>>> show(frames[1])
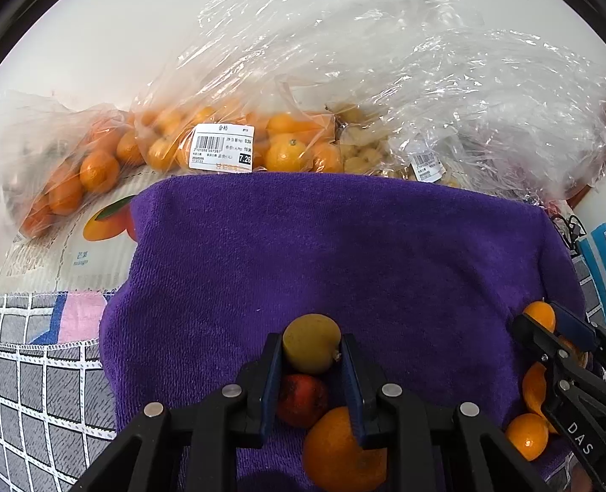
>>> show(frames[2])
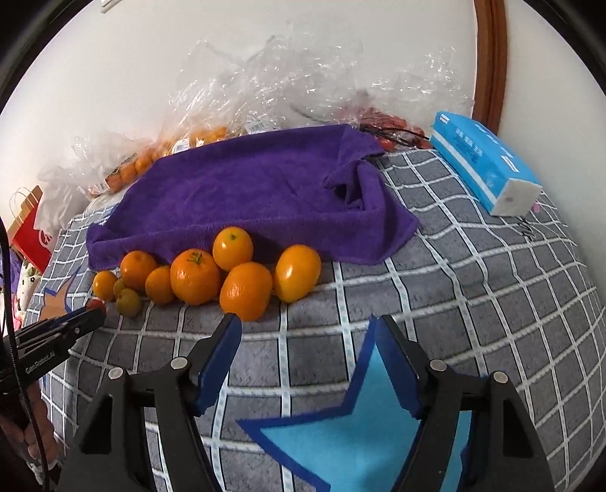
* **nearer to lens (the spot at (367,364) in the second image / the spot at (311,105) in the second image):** The spot at (367,364) in the second image.
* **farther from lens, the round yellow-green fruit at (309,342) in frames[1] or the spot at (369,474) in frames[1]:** The round yellow-green fruit at (309,342) in frames[1].
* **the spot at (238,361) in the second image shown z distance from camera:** 14.2 centimeters.
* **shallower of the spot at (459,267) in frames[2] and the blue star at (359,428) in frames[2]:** The blue star at (359,428) in frames[2].
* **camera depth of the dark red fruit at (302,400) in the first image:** 9.2 centimeters.
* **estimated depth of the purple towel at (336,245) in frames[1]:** 15.9 centimeters.
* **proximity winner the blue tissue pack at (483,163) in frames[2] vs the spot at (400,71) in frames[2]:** The blue tissue pack at (483,163) in frames[2].
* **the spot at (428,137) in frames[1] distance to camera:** 17.2 centimeters.
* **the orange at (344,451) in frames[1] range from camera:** 7.1 centimeters.
